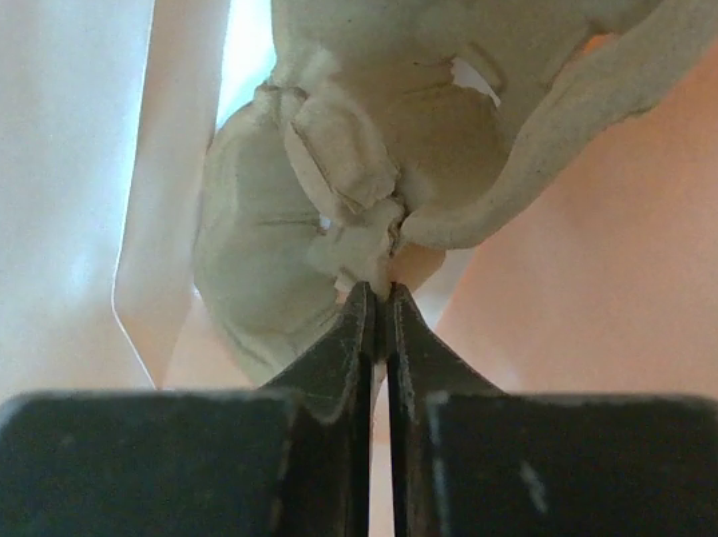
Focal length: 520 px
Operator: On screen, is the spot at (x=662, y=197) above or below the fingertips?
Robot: Above
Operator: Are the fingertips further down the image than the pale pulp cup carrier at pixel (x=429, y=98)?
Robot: Yes
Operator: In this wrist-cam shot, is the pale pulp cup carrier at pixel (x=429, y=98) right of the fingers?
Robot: Yes
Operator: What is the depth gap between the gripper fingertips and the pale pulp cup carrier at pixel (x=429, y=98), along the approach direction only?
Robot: 4.2 cm
